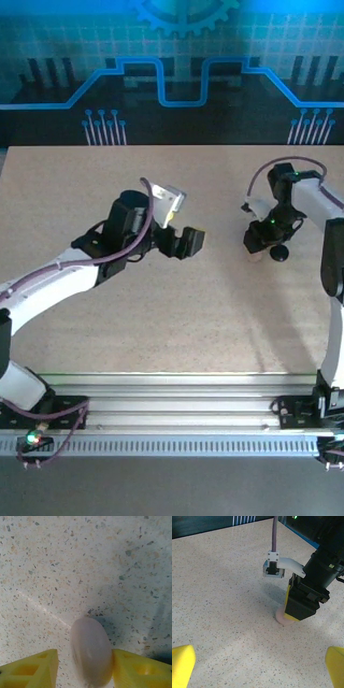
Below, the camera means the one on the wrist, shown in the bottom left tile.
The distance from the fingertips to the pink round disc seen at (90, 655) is 0.018 meters.
